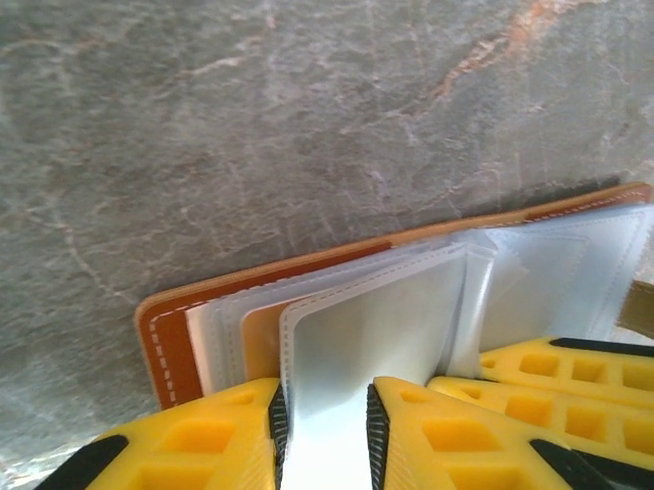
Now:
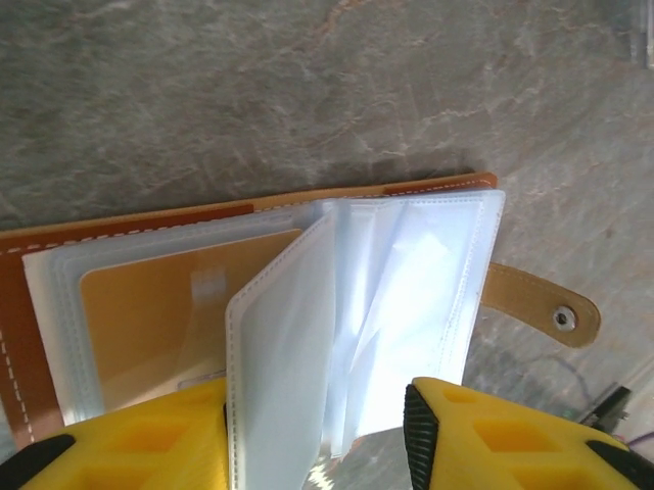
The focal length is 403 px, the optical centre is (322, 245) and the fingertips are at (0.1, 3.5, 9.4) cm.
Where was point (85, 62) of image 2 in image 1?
[182, 120]
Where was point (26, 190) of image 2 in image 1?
[101, 248]
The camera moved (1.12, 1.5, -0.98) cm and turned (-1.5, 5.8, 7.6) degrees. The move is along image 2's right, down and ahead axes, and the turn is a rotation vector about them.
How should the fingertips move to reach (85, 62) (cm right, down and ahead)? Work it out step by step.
In image 1: (182, 120)
Lens distortion: small
Corrected for the turn = (182, 120) rotated by (1.5, -5.8, -7.6) degrees = (116, 126)
Disparity in y = 126 - 62 = 64 px
Pixels from centre = 126 - 245 = -119 px
Depth = (focal length * move down - pixels from centre * move ahead) / disparity = (403 * 1.5 - (-119) * (-0.98)) / 64 = (604.5 - 116.62) / 64 = 487.88 / 64 = 7.6 cm
Right of the camera = (x - centre x) * depth / focal length = (85 - 322) * 7.6 / 403 = -4.5 cm
Down from the camera = (y - centre y) * depth / focal length = (62 - 245) * 7.6 / 403 = -3.5 cm
From the fingertips = (right, down, depth) - fingertips = (-4.5, -3.5, 7.6) - (0.1, 3.5, 9.4) = (-4.6, -7.0, -1.8) cm
Between the fingers? no
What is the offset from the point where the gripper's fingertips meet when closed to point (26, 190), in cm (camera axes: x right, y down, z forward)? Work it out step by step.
In image 1: (101, 248)
Lens distortion: small
Corrected for the turn = (101, 248) rotated by (1.5, -5.8, -7.6) degrees = (47, 271)
Disparity in y = 271 - 190 = 81 px
Pixels from centre = 271 - 245 = 26 px
Depth = (focal length * move down - pixels from centre * move ahead) / disparity = (403 * 1.5 - 26 * (-0.98)) / 81 = (604.5 - (-25.48)) / 81 = 629.98 / 81 = 7.8 cm
Right of the camera = (x - centre x) * depth / focal length = (26 - 322) * 7.8 / 403 = -5.7 cm
Down from the camera = (y - centre y) * depth / focal length = (190 - 245) * 7.8 / 403 = -1.1 cm
From the fingertips = (right, down, depth) - fingertips = (-5.7, -1.1, 7.8) - (0.1, 3.5, 9.4) = (-5.8, -4.6, -1.6) cm
Between the fingers? no
